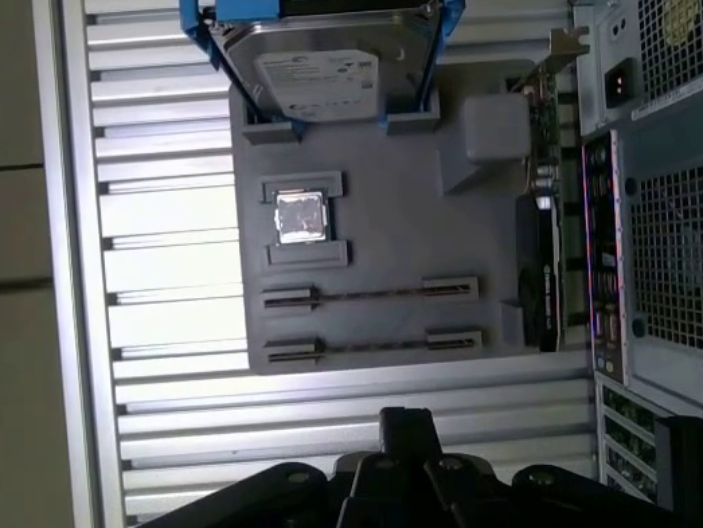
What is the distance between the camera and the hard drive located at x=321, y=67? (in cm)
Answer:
26.7
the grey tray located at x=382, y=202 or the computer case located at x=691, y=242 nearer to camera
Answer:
computer case
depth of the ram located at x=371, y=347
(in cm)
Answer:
37.0
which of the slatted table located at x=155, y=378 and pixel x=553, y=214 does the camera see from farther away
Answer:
slatted table located at x=155, y=378
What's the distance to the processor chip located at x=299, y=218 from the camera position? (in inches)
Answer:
14.1
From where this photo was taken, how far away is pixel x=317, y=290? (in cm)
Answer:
36.9
